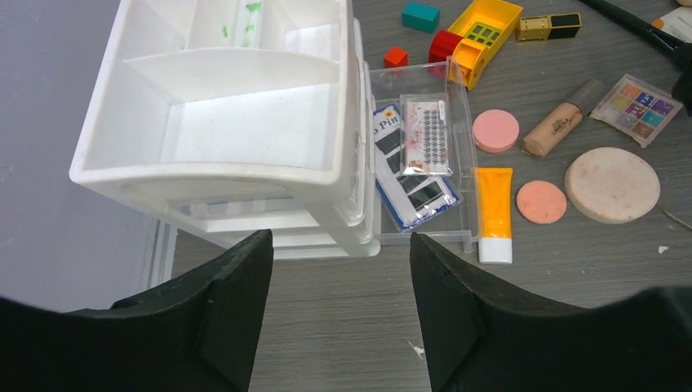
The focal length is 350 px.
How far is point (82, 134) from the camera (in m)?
0.226
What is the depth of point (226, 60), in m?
0.256
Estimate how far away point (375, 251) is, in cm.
42.5
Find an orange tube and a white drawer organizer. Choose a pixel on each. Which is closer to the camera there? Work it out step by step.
Orange tube: pixel (493, 211), depth ≈ 40.2 cm
White drawer organizer: pixel (205, 175), depth ≈ 20.8 cm
Depths: 20.8 < 40.2
Closer: white drawer organizer
